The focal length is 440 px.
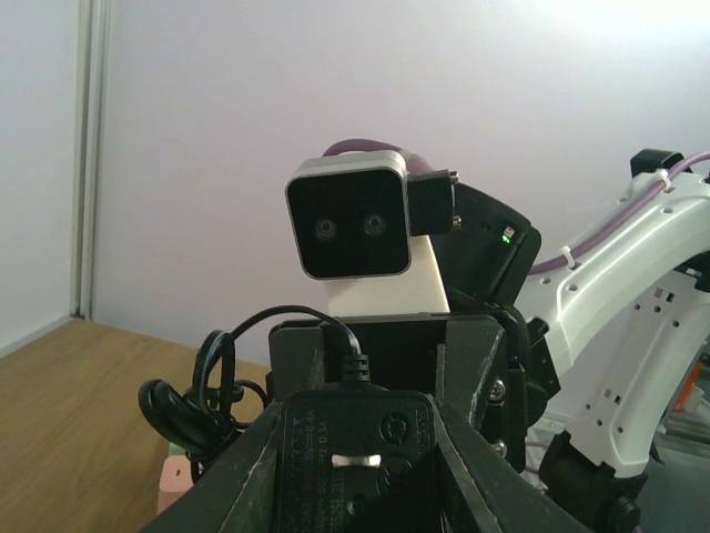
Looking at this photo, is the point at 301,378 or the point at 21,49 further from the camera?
the point at 21,49

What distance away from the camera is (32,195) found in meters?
0.625

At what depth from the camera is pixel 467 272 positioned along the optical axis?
9.21 inches

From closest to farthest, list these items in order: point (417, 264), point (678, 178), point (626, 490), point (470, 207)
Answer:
point (417, 264) < point (470, 207) < point (678, 178) < point (626, 490)

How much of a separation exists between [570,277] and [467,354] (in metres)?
0.194

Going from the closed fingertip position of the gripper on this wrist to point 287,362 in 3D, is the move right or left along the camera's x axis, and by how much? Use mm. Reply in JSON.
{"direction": "left", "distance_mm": 23}

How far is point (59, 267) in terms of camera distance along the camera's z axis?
71.9cm

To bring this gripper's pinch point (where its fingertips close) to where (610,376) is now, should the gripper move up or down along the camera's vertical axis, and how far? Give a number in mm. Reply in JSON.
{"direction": "down", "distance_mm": 67}

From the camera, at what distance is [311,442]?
7.9 cm

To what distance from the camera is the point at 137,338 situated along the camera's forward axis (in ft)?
2.352

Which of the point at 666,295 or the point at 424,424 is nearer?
the point at 424,424

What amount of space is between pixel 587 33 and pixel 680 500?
0.670m

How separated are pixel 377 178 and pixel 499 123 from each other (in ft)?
1.818

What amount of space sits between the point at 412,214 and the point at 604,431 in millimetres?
374

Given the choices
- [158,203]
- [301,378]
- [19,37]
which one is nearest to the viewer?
[301,378]

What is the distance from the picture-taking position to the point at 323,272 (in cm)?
16.7

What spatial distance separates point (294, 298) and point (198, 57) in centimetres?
40.0

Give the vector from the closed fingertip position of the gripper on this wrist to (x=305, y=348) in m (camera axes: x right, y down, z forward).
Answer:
(-0.017, -0.007, 0.057)

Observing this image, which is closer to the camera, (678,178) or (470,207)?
(470,207)

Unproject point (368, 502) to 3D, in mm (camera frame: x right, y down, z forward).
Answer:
(3, 41, 76)

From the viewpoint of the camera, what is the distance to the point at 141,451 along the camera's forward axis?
495mm

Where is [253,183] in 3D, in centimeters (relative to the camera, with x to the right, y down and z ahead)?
(-15.9, -13.9, 69.2)

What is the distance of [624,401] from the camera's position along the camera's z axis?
1.311 feet

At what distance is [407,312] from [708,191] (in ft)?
0.892

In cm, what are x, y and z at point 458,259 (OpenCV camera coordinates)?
(5.6, -0.6, 23.4)

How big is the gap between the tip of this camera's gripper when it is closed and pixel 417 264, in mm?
91

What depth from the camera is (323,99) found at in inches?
25.44
